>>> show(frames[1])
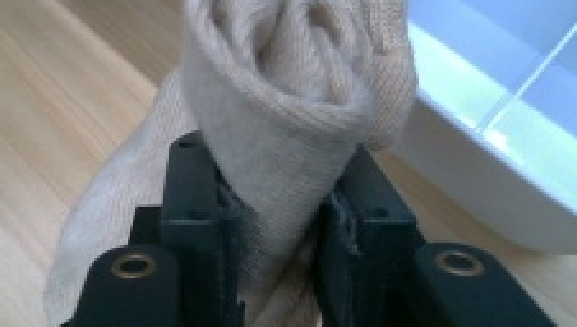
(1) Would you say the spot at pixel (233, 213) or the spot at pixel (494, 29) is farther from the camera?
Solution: The spot at pixel (494, 29).
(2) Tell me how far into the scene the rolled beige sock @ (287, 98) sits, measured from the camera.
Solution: Roughly 7.4cm.
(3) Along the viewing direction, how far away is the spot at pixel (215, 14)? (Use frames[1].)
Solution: Roughly 8.0cm.
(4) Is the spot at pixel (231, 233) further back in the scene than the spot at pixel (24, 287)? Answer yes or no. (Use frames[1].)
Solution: No.
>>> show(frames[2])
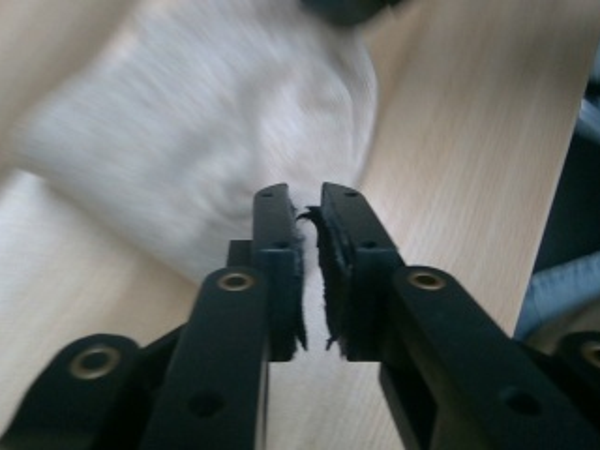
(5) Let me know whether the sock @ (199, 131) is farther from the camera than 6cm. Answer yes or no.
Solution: Yes.
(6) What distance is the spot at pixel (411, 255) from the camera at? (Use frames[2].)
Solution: Roughly 15.8cm.
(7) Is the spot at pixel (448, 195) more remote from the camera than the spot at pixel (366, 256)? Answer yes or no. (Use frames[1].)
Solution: Yes.
